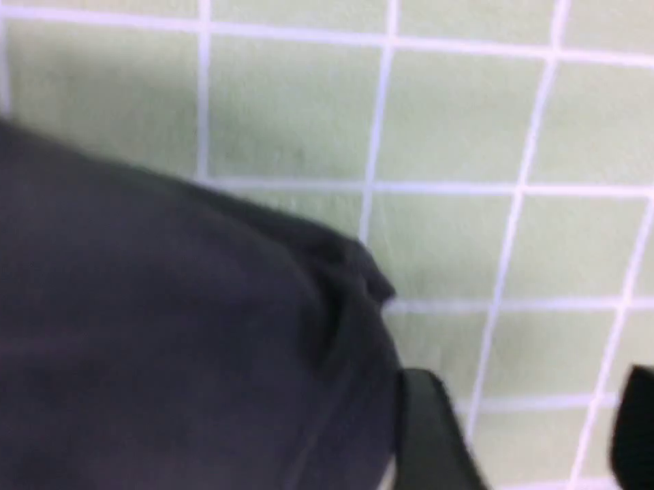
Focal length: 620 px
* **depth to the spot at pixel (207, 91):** 5.7 in
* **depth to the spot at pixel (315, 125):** 6.1 in
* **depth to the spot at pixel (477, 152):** 6.5 in
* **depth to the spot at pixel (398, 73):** 6.0 in
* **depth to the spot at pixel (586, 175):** 6.8 in
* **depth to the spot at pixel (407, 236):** 6.7 in
